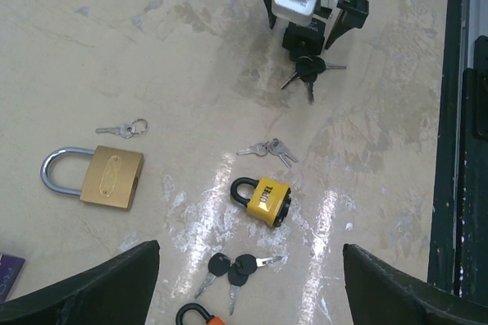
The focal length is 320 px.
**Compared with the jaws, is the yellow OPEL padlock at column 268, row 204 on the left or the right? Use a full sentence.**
To line up with the yellow OPEL padlock at column 268, row 204, the gripper must shift right.

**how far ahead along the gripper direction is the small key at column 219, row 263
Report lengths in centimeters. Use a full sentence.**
Along the tool axis, the small key at column 219, row 263 sits beyond the tool tip by 9.8 centimeters.

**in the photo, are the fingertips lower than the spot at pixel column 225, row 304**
No.

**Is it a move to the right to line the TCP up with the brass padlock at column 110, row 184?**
no

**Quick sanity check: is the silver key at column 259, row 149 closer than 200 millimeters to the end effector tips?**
no

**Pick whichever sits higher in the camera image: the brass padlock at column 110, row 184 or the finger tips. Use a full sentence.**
In the camera image, the brass padlock at column 110, row 184 appears higher than the finger tips.

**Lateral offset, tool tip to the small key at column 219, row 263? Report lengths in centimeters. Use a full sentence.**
Measured sideways from the fingers, the position of the small key at column 219, row 263 is 4.3 centimeters left.

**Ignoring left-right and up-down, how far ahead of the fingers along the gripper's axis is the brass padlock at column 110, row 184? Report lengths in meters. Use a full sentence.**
To be level with the brass padlock at column 110, row 184, the gripper must still advance 0.160 meters.

